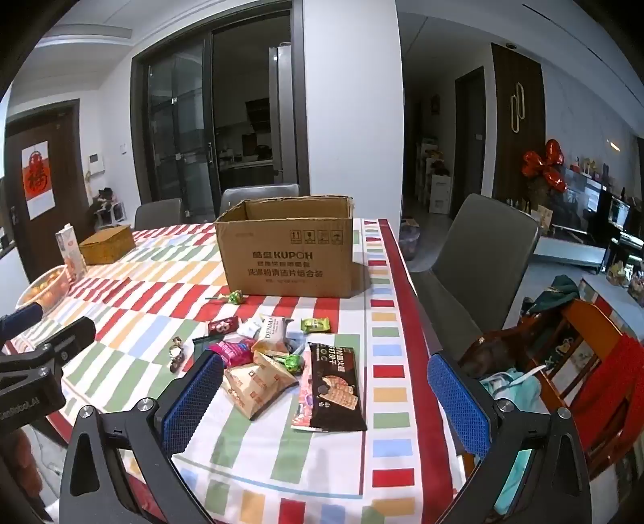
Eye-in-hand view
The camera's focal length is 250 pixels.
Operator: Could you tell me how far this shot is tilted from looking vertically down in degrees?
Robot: 63
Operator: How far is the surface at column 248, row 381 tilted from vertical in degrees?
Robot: 60
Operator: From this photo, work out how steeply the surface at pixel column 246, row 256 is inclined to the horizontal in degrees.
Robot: 87
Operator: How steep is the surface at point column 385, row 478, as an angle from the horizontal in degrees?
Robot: 0
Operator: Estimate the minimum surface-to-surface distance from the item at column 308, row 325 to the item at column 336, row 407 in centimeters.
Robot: 5.2
